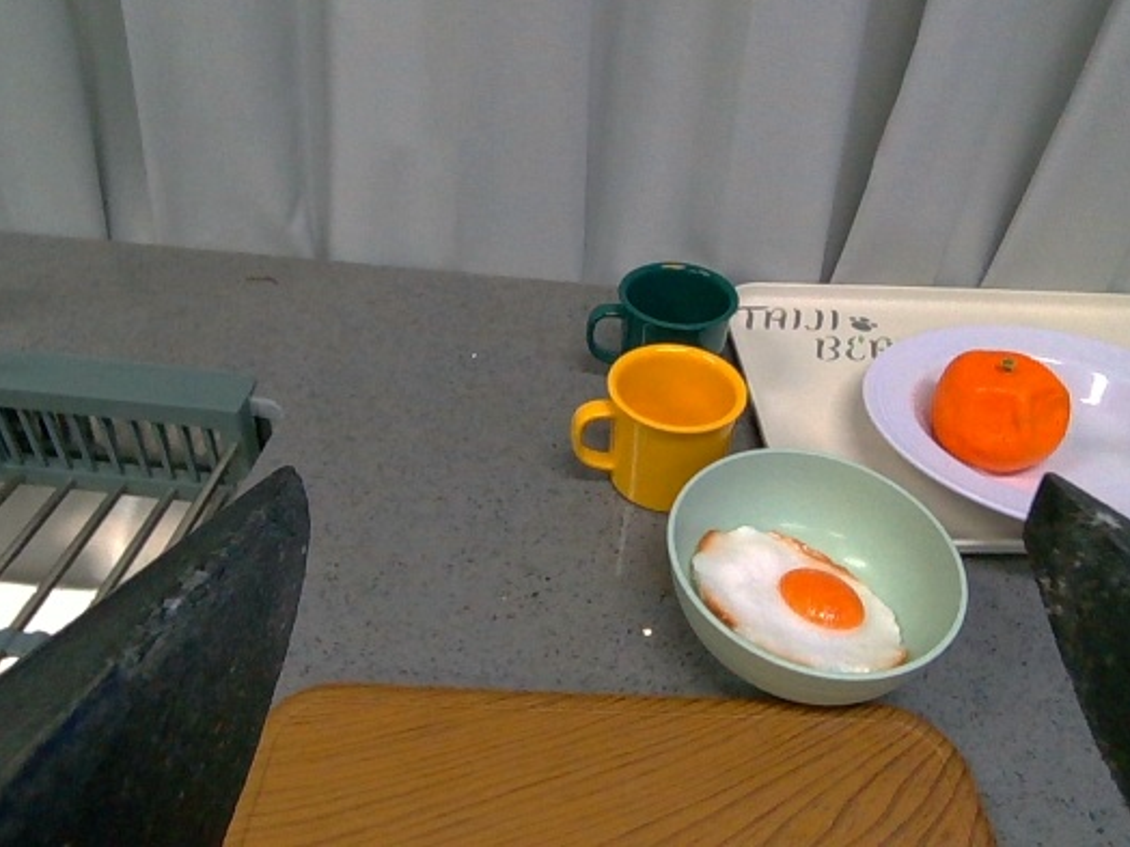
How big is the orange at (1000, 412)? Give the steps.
Real size ~ 7.4 cm
Edge pixels: (996, 473), (1005, 352)
Apparent size = sqrt((1005 - 996)**2 + (473 - 352)**2) = 121 px
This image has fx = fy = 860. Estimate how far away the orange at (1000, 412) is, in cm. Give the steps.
Distance from the camera = focal length * real size / apparent size = 860 * 7.4 / 121 = 52.6 cm
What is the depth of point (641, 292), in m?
0.57
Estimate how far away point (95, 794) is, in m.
0.06
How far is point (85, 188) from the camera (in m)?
0.69
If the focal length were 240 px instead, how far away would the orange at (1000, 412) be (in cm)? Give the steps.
Distance from the camera = focal length * real size / apparent size = 240 * 7.4 / 121 = 14.7 cm
